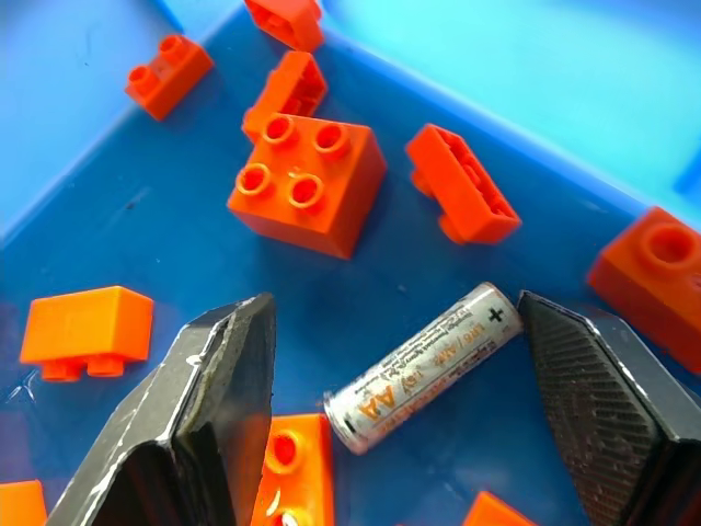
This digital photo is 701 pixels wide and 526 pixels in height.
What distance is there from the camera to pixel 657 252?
86 millimetres

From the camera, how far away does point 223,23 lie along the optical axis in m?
0.168

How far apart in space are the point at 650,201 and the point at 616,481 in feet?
0.219

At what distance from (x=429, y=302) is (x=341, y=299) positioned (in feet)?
0.079

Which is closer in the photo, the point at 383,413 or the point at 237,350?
the point at 237,350

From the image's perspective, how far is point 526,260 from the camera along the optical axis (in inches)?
4.22

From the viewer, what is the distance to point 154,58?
15.8 centimetres

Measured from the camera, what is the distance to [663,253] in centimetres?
8.6

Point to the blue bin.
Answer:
(569, 76)

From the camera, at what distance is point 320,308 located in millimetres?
120

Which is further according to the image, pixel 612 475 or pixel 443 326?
pixel 443 326

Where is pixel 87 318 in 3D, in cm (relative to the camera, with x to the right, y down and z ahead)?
(-7.4, 1.6, 12.4)

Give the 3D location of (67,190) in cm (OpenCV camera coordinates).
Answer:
(-10.9, -2.9, 16.7)

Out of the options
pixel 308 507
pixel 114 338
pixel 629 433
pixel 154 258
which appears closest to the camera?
pixel 629 433

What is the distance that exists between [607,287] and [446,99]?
0.221 ft

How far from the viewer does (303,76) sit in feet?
0.424

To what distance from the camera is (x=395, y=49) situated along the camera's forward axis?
0.137m
